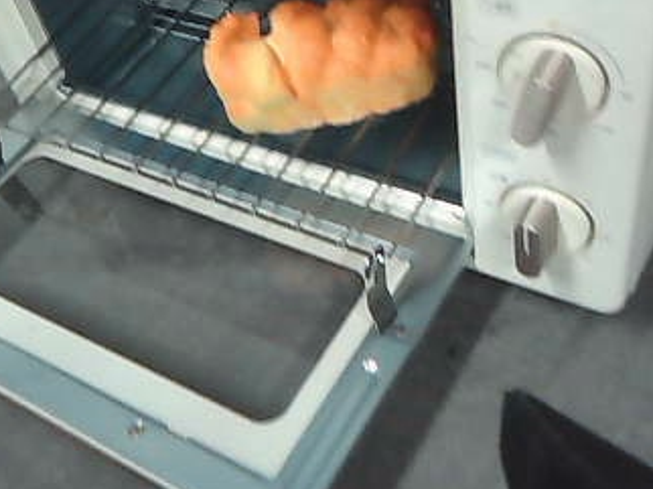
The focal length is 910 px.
**In this photo, which way should my eyes move to go from the bread located at (349, 59) to the oven located at (199, 293), left or right?**
left

**From the camera's view, to which side is the gripper displaced from the bread located at (349, 59), right or left?**
left

**If you pan a magnifier downward starting at the photo's top edge, which of the bread located at (349, 59) or the oven located at (199, 293) does it pass over first?**
the bread

